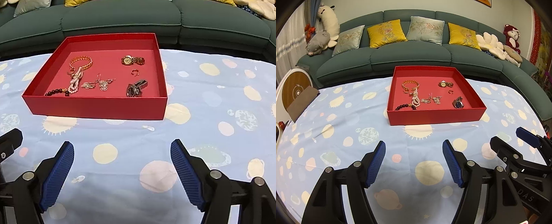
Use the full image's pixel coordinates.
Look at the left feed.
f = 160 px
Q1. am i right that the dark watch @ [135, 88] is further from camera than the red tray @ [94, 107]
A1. Yes

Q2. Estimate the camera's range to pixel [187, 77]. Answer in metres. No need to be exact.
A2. Close to 0.33 metres.

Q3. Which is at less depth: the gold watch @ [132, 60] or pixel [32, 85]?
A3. Pixel [32, 85] is the nearer one.

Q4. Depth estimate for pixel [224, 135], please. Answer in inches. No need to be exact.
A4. I'd estimate 9 inches.

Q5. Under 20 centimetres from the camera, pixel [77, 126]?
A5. No

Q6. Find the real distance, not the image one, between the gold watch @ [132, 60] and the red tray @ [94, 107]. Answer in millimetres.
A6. Best guess: 172 millimetres.

